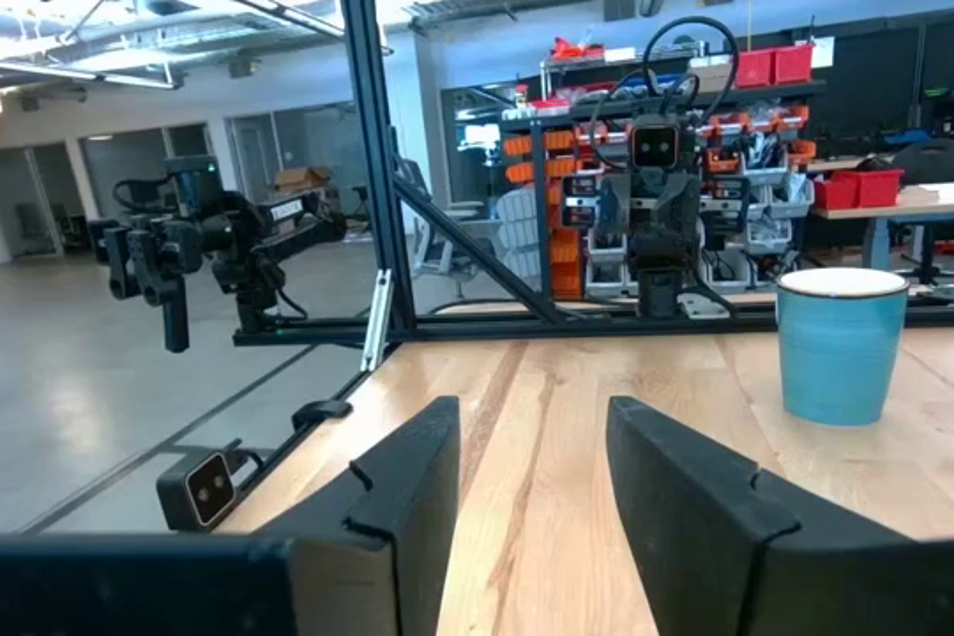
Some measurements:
What distance lies between the blue cup and the tips of the gripper? (Unit: meters) Number only. -> 0.428
